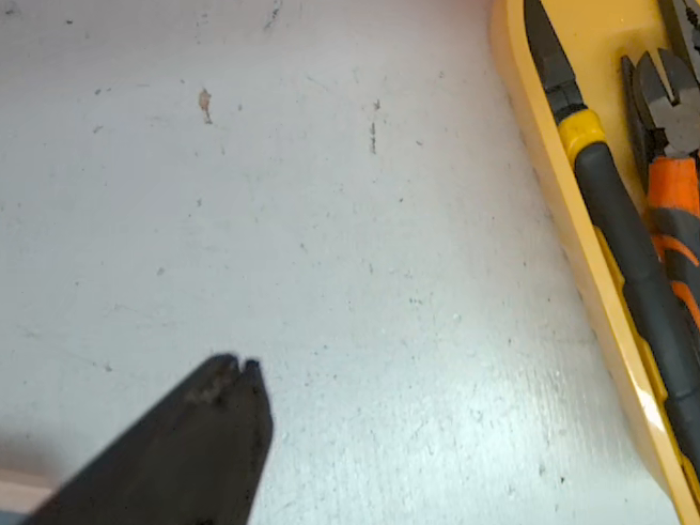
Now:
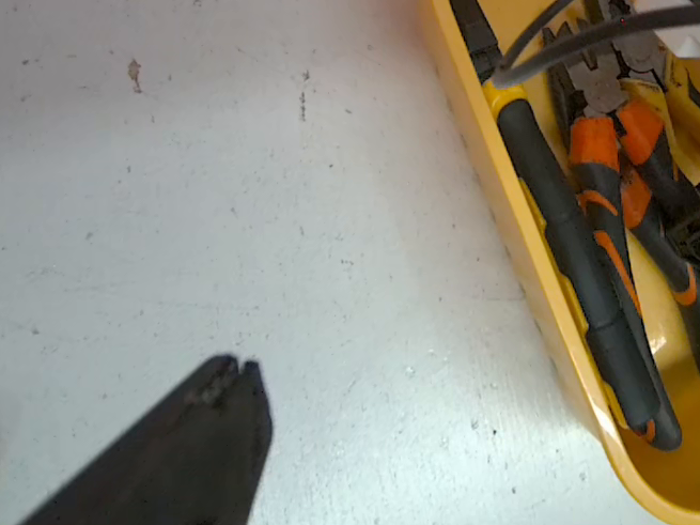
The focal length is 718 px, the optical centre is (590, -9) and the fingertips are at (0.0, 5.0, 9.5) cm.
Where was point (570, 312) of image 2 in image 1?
[647, 377]
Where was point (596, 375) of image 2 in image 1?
[675, 446]
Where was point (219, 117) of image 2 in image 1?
[289, 149]
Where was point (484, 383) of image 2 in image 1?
[553, 429]
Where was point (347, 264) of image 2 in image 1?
[416, 303]
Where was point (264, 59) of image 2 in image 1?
[334, 88]
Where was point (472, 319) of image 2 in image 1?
[542, 362]
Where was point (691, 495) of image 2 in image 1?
out of view
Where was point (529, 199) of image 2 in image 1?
[606, 251]
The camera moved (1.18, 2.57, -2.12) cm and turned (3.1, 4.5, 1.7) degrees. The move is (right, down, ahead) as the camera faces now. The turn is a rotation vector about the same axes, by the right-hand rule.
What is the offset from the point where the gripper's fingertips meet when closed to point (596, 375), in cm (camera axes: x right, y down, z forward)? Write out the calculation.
Same point in image 1: (675, 446)
Lens distortion: small
With the camera's turn undone = (675, 446) rotated by (-3.1, -4.5, -1.7) degrees = (635, 497)
Shift in y = 497 − 375 = 122 px
Pixels from centre = 497 − (-9) = 506 px
Depth = (focal length × move down − pixels from centre × move ahead) / shift = (718 × 2.57 − 506 × (-2.12)) / 122 = (1845.26 − (-1072.72)) / 122 = 2917.98 / 122 = 23.9 cm
Right of the camera ≈ 0.2 cm
Down from the camera ≈ 12.0 cm
From the fingertips = (right, down, depth) − fingertips = (0.2, 12.0, 23.9) − (0.0, 5.0, 9.5) = (0.2, 7.0, 14.4) cm
Between the fingers? no
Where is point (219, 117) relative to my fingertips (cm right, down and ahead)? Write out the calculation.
Same point in image 1: (289, 149)
Lens distortion: small
With the camera's turn undone = (289, 149) rotated by (-3.1, -4.5, -1.7) degrees = (221, 207)
Shift in y = 207 − 117 = 90 px
Pixels from centre = 207 − (-9) = 216 px
Depth = (focal length × move down − pixels from centre × move ahead) / shift = (718 × 2.57 − 216 × (-2.12)) / 90 = (1845.26 − (-457.92)) / 90 = 2303.18 / 90 = 25.6 cm
Right of the camera ≈ -13.2 cm
Down from the camera ≈ 4.2 cm
From the fingertips = (right, down, depth) − fingertips = (-13.2, 4.2, 25.6) − (0.0, 5.0, 9.5) = (-13.2, -0.8, 16.1) cm
Between the fingers? no
